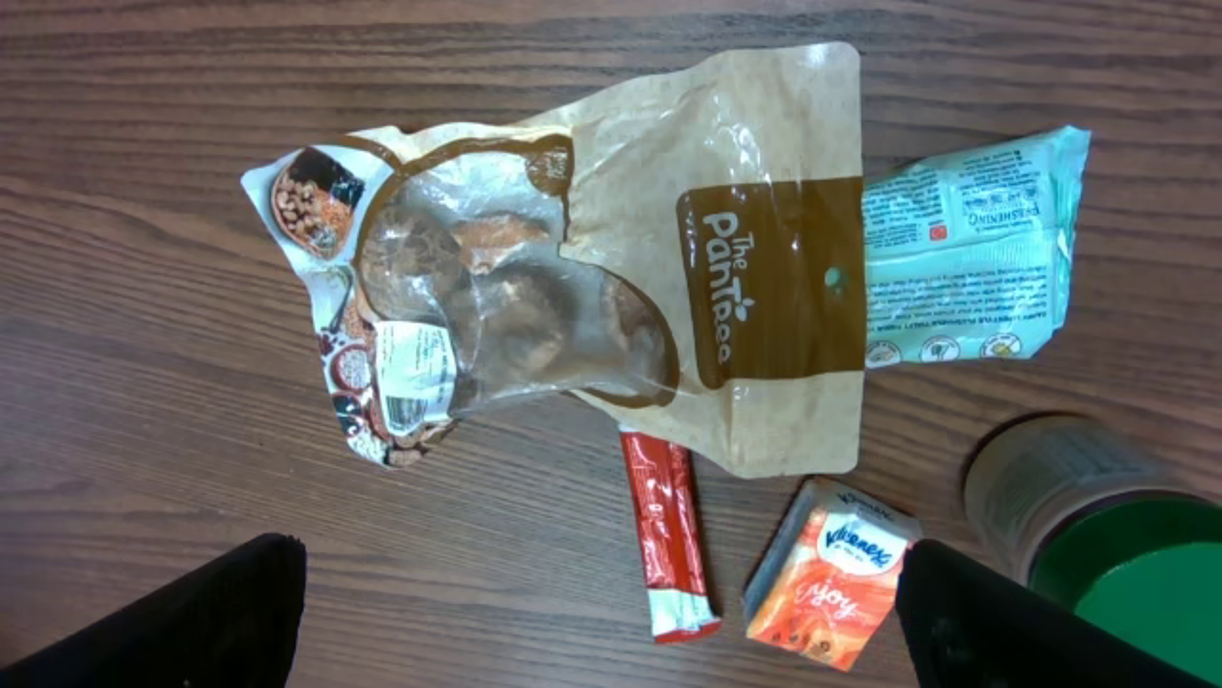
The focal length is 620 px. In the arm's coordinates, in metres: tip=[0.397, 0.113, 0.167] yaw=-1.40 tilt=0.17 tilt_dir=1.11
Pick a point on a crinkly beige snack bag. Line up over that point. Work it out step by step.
Crinkly beige snack bag: at (600, 251)
Where the gripper would land: (659, 315)
Offset right in the picture ≈ -0.023 m
Offset up in the picture ≈ 0.021 m
Picture right, in the arm's axes = (cos(yaw), sin(yaw)) = (cos(-1.40), sin(-1.40)) = (0.170, -0.985)
Picture up, in the arm's axes = (-sin(yaw), cos(yaw)) = (0.985, 0.170)
Move = offset right · picture right + offset up · picture up = -0.023 · (0.170, -0.985) + 0.021 · (0.985, 0.170) = (0.017, 0.026) m
Target = tip + move = (0.397, 0.113) + (0.017, 0.026) = (0.414, 0.139) m
Distance to move = √(0.017² + 0.026²) = 0.031 m
Lined up before the move (within 0.02 m)? 0.031 ≥ 0.02, so no
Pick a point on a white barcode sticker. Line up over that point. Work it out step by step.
White barcode sticker: at (413, 360)
Where the gripper would land: (659, 315)
Offset right in the picture ≈ -0.100 m
Offset up in the picture ≈ -0.025 m
Picture right, in the arm's axes = (cos(yaw), sin(yaw)) = (cos(-1.40), sin(-1.40)) = (0.170, -0.985)
Picture up, in the arm's axes = (-sin(yaw), cos(yaw)) = (0.985, 0.170)
Move = offset right · picture right + offset up · picture up = -0.100 · (0.170, -0.985) + (-0.025) · (0.985, 0.170) = (-0.042, 0.094) m
Target = tip + move = (0.397, 0.113) + (-0.042, 0.094) = (0.355, 0.207) m
Distance to move = √((-0.042)² + 0.094²) = 0.103 m
Lined up before the move (within 0.02 m)? 0.103 ≥ 0.02, so no
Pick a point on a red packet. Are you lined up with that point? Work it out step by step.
Red packet: at (684, 620)
Where the gripper would land: (659, 315)
Offset right in the picture ≈ 0.015 m
Offset up in the picture ≈ -0.153 m
Picture right, in the arm's axes = (cos(yaw), sin(yaw)) = (cos(-1.40), sin(-1.40)) = (0.170, -0.985)
Picture up, in the arm's axes = (-sin(yaw), cos(yaw)) = (0.985, 0.170)
Move = offset right · picture right + offset up · picture up = 0.015 · (0.170, -0.985) + (-0.153) · (0.985, 0.170) = (-0.148, -0.041) m
Target = tip + move = (0.397, 0.113) + (-0.148, -0.041) = (0.249, 0.072) m
Distance to move = √((-0.148)² + (-0.041)²) = 0.154 m
Lined up (within 0.02 m)? 0.154 ≥ 0.02, so no
